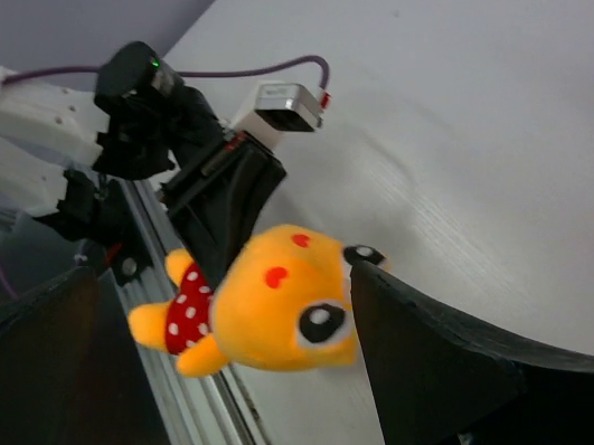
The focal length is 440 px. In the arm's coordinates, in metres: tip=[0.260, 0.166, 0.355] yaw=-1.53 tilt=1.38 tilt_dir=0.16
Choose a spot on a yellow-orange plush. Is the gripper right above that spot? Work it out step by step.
Yellow-orange plush: at (279, 313)
Going straight down, the gripper lands at: (430, 376)
Offset right in the picture ≈ -0.042 m
Offset up in the picture ≈ 0.020 m
Picture right, in the arm's axes = (cos(yaw), sin(yaw)) = (cos(-1.53), sin(-1.53)) = (0.041, -0.999)
Picture up, in the arm's axes = (-sin(yaw), cos(yaw)) = (0.999, 0.041)
Move = offset right · picture right + offset up · picture up = -0.042 · (0.041, -0.999) + 0.020 · (0.999, 0.041) = (0.018, 0.043) m
New position = tip + move = (0.260, 0.166) + (0.018, 0.043) = (0.278, 0.209) m
Distance to move = √(0.018² + 0.043²) = 0.047 m
Lined up (within 0.02 m)? 0.047 ≥ 0.02, so no
